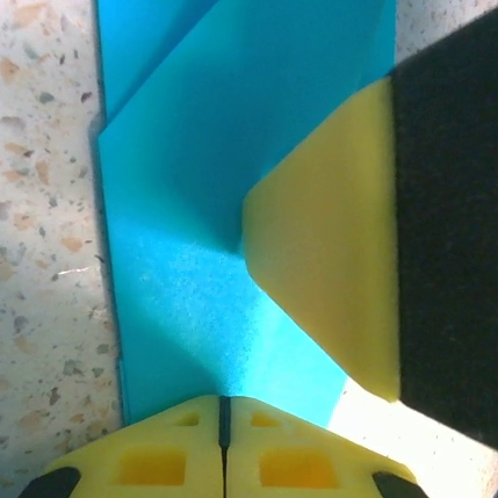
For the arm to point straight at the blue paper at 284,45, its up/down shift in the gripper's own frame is 6.9 centimeters up.
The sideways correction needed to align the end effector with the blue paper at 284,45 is 1.2 centimeters right.
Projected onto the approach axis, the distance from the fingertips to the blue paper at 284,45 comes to 3.9 centimeters.
